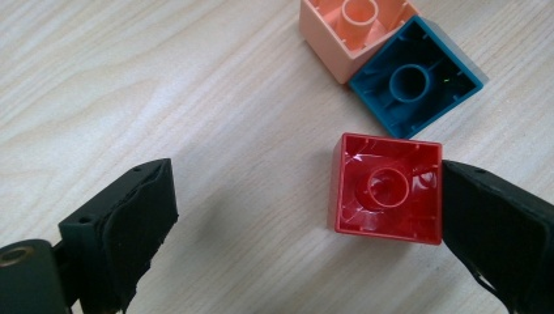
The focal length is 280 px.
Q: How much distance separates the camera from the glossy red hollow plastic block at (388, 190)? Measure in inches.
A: About 3.9 inches.
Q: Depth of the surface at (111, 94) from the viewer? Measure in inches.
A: About 4.9 inches.
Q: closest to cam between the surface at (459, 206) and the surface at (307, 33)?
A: The surface at (459, 206).
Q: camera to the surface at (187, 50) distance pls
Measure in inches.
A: About 5.0 inches.
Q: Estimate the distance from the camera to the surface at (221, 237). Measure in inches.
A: About 4.3 inches.
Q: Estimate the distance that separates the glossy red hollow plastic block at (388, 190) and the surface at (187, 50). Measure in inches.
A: About 4.1 inches.
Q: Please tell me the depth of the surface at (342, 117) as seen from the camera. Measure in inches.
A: About 4.6 inches.
